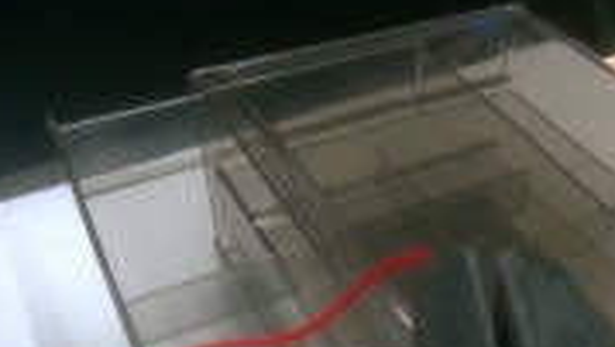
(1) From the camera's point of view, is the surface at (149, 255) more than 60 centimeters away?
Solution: No.
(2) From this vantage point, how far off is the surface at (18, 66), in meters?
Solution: Approximately 1.153 meters.
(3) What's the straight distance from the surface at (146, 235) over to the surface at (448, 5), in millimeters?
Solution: Approximately 1122 millimeters.
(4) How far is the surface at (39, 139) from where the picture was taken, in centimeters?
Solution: Approximately 126.2 centimeters.
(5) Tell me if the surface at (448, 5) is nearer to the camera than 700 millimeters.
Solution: No.
